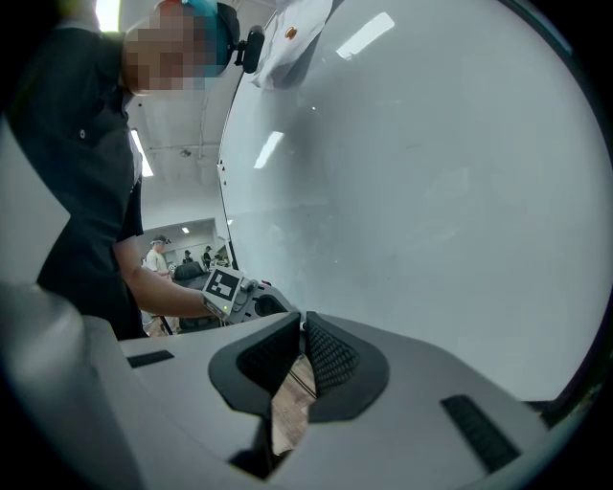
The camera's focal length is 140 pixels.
1. Need depth of the surface at <215, 126> from the camera. [centimeters]
156.6 centimeters
2. Please compute the straight-line distance between the surface at <215, 126> and the surface at <270, 139>. [centimeters]
236.6 centimeters
3. Does the surface at <436, 208> lie farther from the camera than the surface at <369, 241>?
No
4. Less than 8 centimeters between the lens and the surface at <348, 192>?
No
5. Quick one: depth of the surface at <264, 249>, in centimeters?
42.2 centimeters
